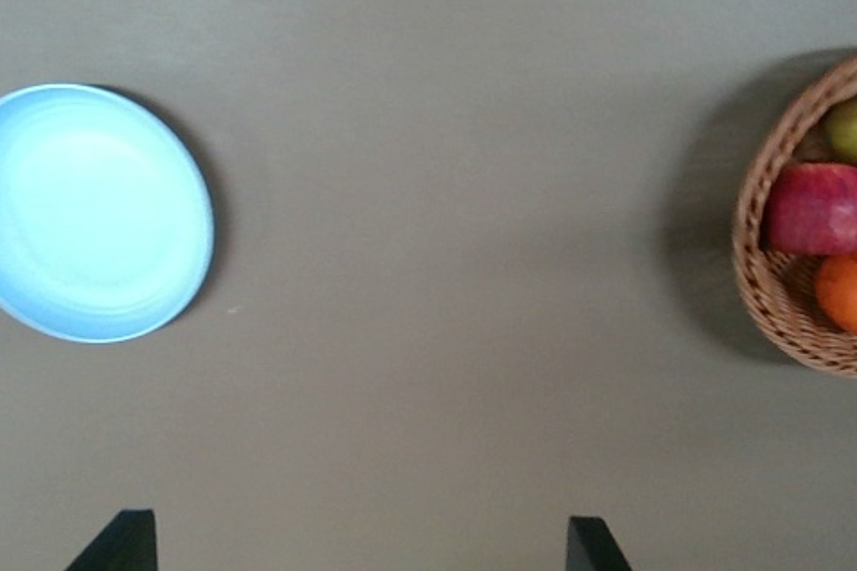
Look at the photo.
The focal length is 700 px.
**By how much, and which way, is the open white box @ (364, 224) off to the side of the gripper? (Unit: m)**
I can't find the open white box in this picture.

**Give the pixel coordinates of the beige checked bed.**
The camera can't see the beige checked bed from here.

